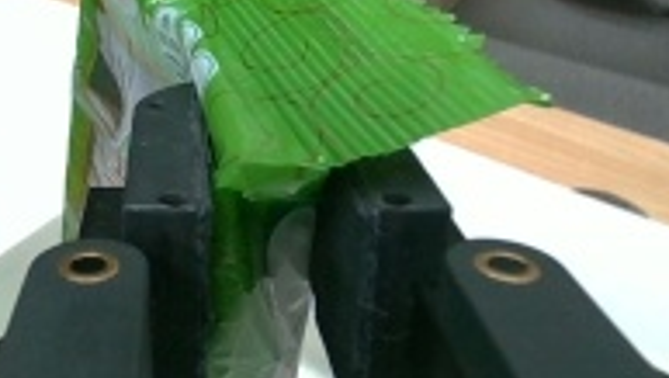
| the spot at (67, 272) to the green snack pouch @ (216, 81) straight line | 1.3 inches |
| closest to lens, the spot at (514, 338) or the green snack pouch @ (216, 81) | The spot at (514, 338) |
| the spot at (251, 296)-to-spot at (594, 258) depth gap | 10.5 inches |
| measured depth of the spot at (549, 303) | 2.8 inches |
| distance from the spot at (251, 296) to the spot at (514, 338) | 1.4 inches |
